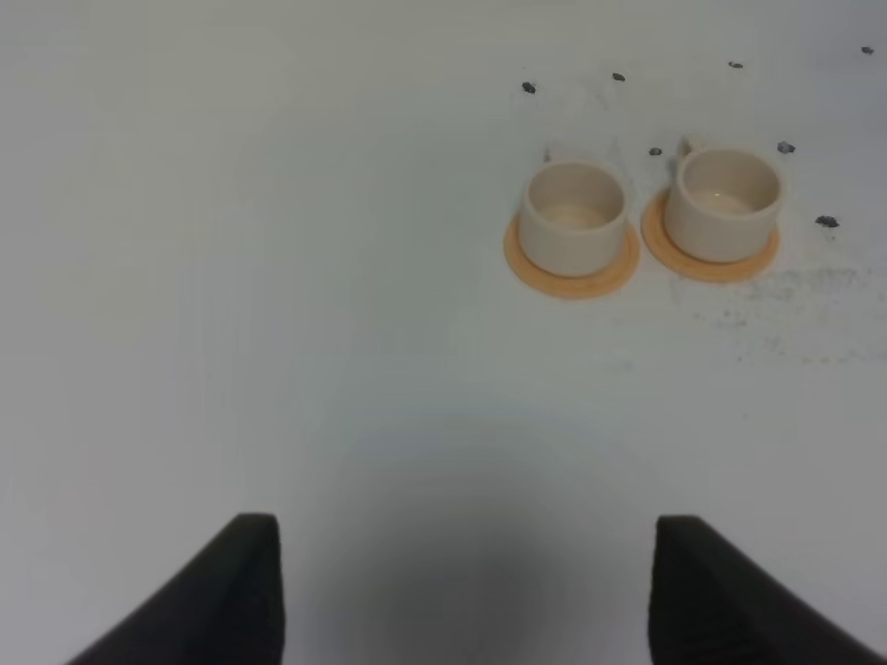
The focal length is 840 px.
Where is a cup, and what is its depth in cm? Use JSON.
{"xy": [574, 207], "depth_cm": 46.1}
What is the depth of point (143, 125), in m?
0.519
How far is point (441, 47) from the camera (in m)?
0.569
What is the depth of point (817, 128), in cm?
52.0
